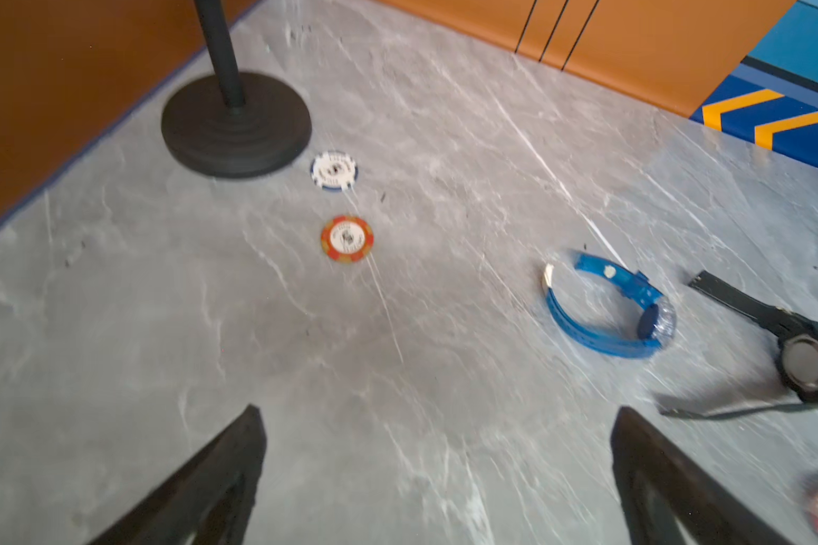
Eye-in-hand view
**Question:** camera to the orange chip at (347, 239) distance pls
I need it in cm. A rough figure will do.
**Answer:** 28 centimeters

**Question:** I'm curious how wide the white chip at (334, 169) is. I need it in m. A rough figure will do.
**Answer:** 0.04 meters

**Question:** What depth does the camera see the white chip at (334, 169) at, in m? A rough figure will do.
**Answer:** 0.31 meters

